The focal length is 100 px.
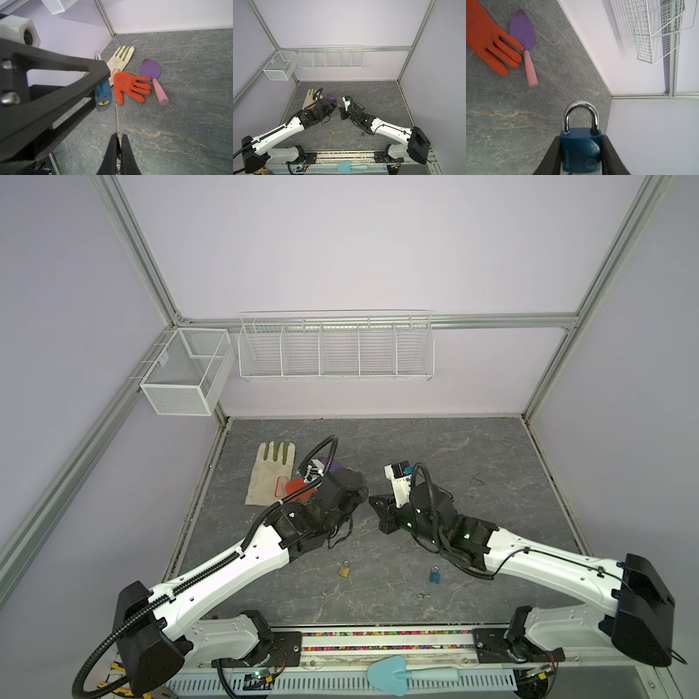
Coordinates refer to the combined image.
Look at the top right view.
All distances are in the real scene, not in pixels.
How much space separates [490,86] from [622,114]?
2.578 feet

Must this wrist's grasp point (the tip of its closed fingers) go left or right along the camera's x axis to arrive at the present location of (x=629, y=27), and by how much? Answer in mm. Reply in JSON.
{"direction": "right", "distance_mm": 220}

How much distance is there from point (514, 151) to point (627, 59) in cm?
63.4

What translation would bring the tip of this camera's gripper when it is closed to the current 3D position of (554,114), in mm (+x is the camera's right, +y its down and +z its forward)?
(-99, 45, 271)

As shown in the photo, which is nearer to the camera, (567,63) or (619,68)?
(567,63)

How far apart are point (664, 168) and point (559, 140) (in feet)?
2.33

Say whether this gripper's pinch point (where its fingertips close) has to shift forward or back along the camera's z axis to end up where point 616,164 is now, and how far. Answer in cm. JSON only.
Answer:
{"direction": "back", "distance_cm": 3.4}

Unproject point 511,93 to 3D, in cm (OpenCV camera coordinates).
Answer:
(-19.2, 1.4, 25.8)

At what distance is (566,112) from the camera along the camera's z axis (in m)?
0.09

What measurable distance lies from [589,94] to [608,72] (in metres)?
0.24

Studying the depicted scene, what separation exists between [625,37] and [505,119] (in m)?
0.57

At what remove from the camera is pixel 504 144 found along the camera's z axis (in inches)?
9.43

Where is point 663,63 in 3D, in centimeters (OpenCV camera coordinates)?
(43.2, -12.1, 54.1)

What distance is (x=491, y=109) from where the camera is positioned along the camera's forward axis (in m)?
0.22

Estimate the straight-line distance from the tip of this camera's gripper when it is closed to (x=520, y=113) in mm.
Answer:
247

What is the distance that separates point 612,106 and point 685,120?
1.391ft

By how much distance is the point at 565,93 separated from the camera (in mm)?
416

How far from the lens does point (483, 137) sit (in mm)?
211

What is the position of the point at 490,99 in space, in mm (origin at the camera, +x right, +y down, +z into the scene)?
(-217, 26, 223)

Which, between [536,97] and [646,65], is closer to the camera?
[536,97]

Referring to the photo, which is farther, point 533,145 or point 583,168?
point 533,145

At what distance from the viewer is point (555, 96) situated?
0.37 metres

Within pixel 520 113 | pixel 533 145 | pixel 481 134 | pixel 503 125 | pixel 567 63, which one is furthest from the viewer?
pixel 567 63

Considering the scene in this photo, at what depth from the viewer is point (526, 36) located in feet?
0.96

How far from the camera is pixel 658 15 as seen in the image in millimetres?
381

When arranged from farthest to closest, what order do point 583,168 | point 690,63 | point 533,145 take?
1. point 690,63
2. point 533,145
3. point 583,168

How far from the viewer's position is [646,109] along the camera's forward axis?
0.71 metres
